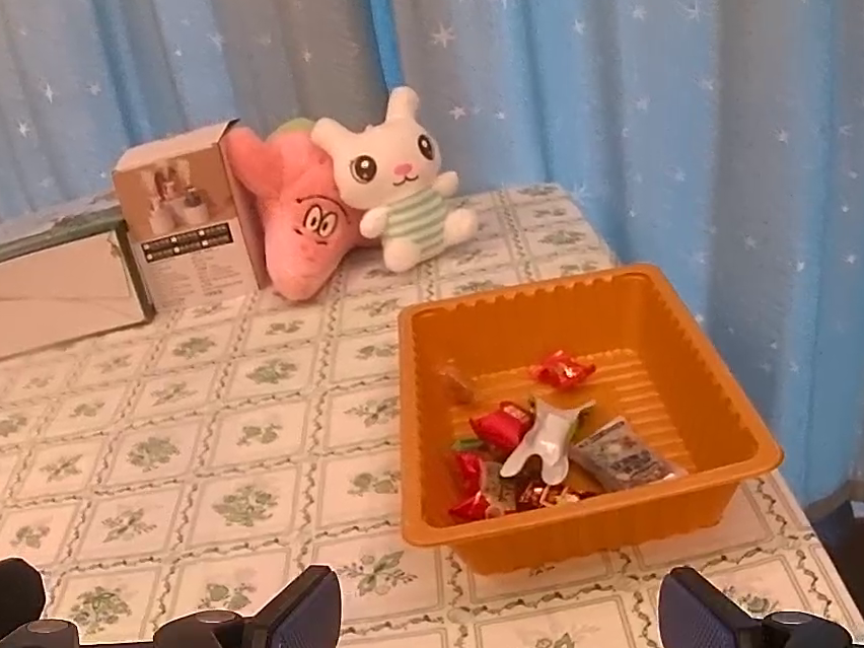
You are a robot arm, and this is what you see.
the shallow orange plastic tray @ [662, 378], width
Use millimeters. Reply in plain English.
For the shallow orange plastic tray @ [662, 378], the width is 211 millimeters.
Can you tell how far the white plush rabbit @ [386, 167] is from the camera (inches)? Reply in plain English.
The distance from the camera to the white plush rabbit @ [386, 167] is 29.5 inches.
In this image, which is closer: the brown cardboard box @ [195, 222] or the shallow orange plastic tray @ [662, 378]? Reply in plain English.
Between the brown cardboard box @ [195, 222] and the shallow orange plastic tray @ [662, 378], the one that comes first in depth is the shallow orange plastic tray.
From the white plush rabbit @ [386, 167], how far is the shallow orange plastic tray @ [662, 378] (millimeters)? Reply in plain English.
Taking depth into account, the white plush rabbit @ [386, 167] and the shallow orange plastic tray @ [662, 378] are 376 millimeters apart.
